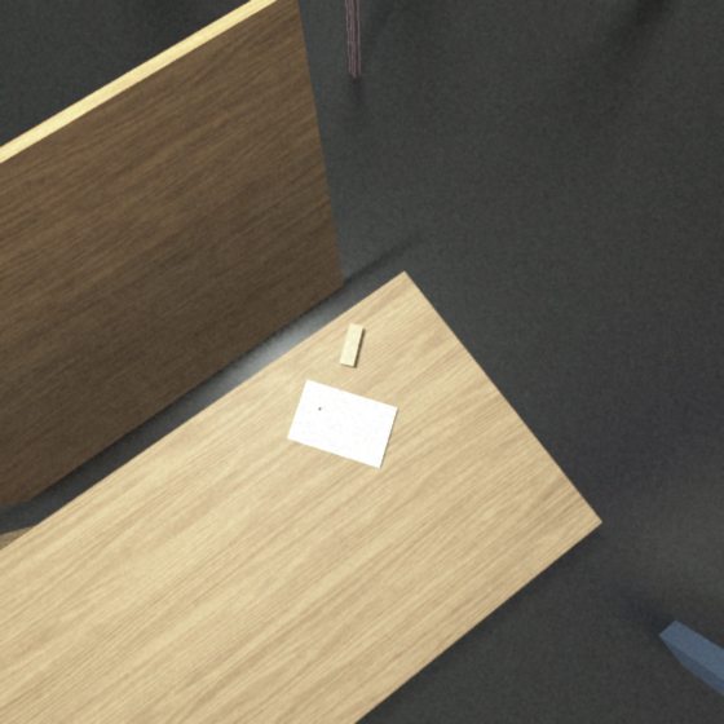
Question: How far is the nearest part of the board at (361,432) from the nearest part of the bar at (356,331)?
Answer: 5 centimeters

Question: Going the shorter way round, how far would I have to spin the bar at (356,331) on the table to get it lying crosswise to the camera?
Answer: 77 degrees

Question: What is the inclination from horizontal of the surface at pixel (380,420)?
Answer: 0 degrees

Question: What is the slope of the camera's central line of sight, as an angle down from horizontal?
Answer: 80 degrees

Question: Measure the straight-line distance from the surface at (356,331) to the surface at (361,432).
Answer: 20 centimeters

